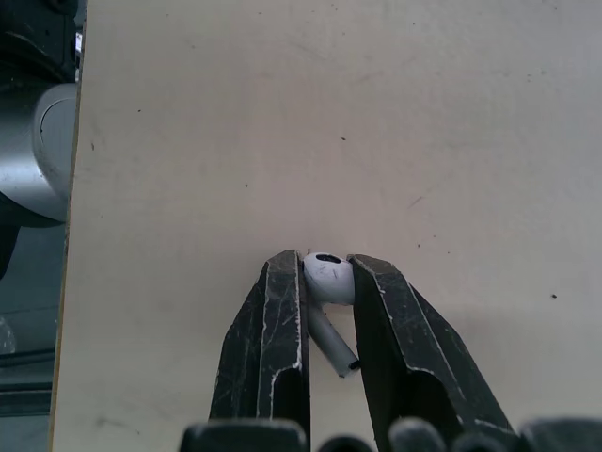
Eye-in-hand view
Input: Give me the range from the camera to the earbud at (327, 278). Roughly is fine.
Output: 9 centimetres, roughly.
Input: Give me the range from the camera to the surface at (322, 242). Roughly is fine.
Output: 10 centimetres, roughly.
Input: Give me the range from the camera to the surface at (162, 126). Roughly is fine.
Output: 10 centimetres, roughly.
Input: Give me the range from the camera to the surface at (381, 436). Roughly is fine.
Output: 7 centimetres, roughly.
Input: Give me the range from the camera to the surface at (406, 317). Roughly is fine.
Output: 7 centimetres, roughly.
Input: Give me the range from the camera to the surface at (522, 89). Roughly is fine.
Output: 11 centimetres, roughly.
